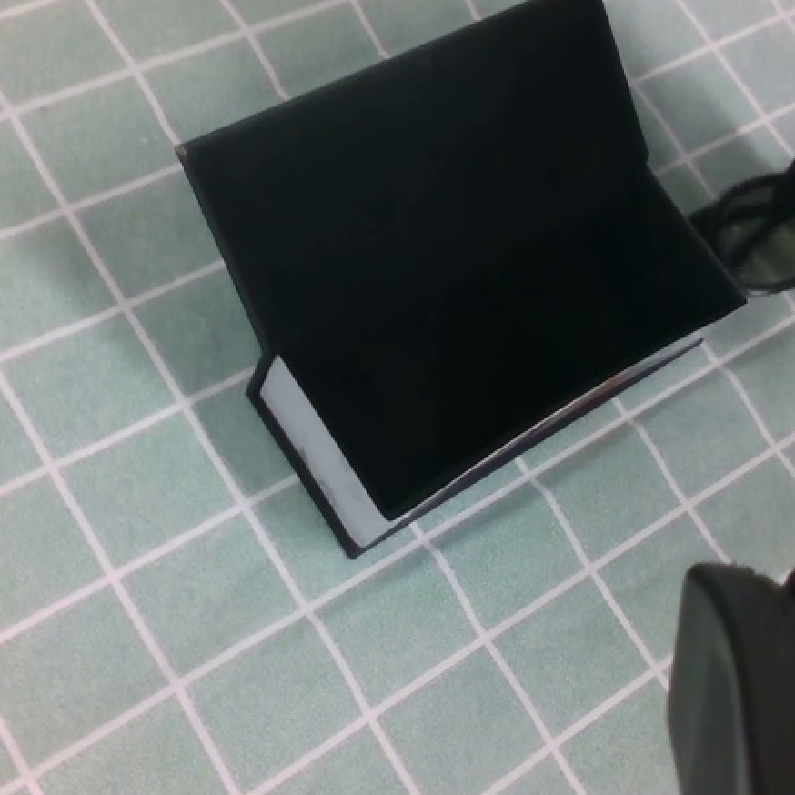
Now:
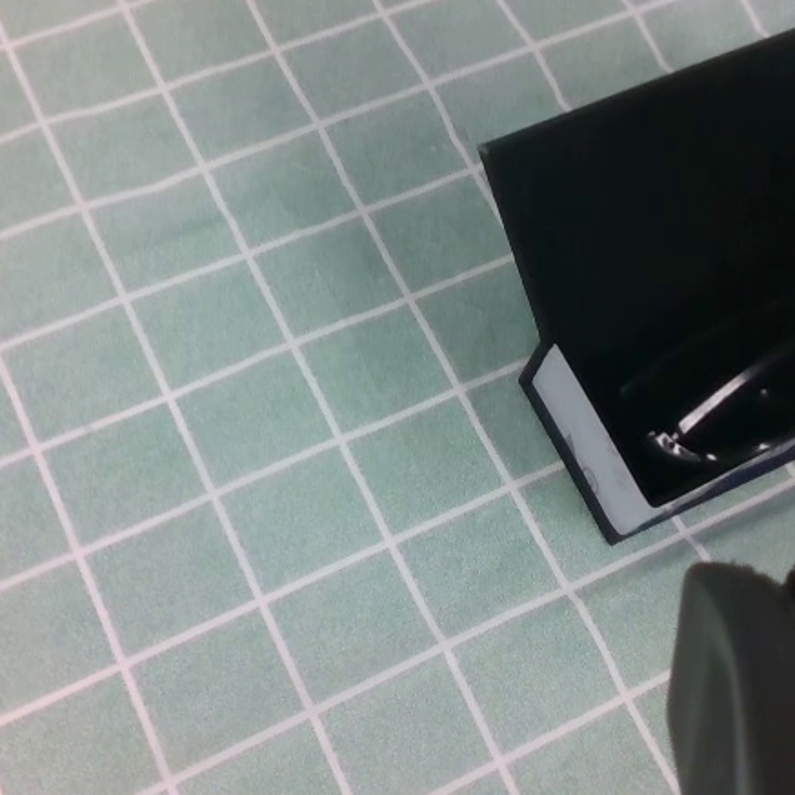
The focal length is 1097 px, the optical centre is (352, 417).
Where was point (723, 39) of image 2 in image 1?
[440, 26]
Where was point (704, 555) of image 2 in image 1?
[443, 561]
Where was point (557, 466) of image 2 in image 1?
[291, 480]
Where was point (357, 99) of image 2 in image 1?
[55, 84]
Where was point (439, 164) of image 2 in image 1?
[151, 157]
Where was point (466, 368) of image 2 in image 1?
[190, 379]
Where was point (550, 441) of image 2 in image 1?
[282, 453]
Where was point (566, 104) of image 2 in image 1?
[285, 93]
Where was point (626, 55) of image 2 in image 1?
[344, 42]
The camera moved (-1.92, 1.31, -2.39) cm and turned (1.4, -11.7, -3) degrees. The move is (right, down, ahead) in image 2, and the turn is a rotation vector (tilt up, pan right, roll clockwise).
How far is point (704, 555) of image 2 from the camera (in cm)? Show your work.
Same point in image 1: (443, 561)
Lens distortion: small
With the camera's turn undone = (443, 561) rotated by (-1.4, 11.7, 3) degrees = (668, 605)
Disparity in y = 605 − 555 = 50 px
Pixels from centre = 605 − 417 = 188 px
Depth = (focal length × move down − pixels from centre × move ahead) / disparity = (1097 × 1.31 − 188 × (-2.39)) / 50 = (1437.07 − (-449.32)) / 50 = 1886.39 / 50 = 37.7 cm
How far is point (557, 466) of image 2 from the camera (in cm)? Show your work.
Same point in image 1: (291, 480)
Lens distortion: small
With the camera's turn undone = (291, 480) rotated by (-1.4, 11.7, 3) degrees = (512, 510)
Disparity in x = 512 − 557 = -45 px
Pixels from centre = 512 − 352 = 160 px
Depth = (focal length × move right − pixels from centre × move ahead) / disparity = (1097 × (-1.92) − 160 × (-2.39)) / (-45) = (-2106.24 − (-382.4)) / (-45) = -1723.84 / (-45) = 38.3 cm
